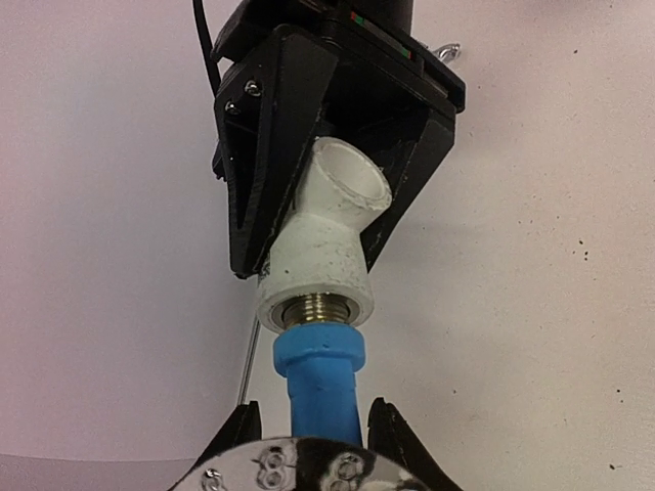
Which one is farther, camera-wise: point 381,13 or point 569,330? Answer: Point 569,330
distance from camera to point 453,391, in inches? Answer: Approx. 12.4 inches
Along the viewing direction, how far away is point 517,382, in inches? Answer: Approx. 10.5 inches
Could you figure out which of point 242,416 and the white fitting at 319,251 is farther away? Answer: The white fitting at 319,251
